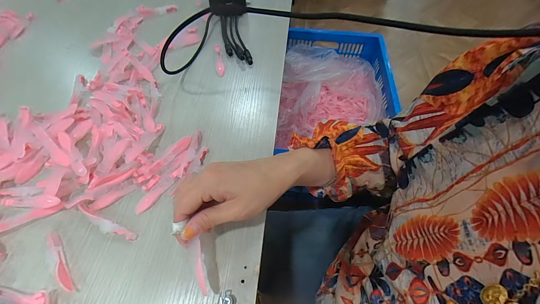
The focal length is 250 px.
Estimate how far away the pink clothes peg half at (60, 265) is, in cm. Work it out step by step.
Edges: (50, 232), (69, 292)
Actual size ≈ 6.6 cm
Size in the image = √((69 − 50)² + (292 − 232)²) = 63 px
Depth = focal length × actual size / size in the image = 250 × 6.6 / 63 = 26.2 cm
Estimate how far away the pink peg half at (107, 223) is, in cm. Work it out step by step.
Edges: (76, 205), (136, 239)
Actual size ≈ 7.8 cm
Size in the image = √((136 − 76)² + (239 − 205)²) = 69 px
Depth = focal length × actual size / size in the image = 250 × 7.8 / 69 = 28.3 cm
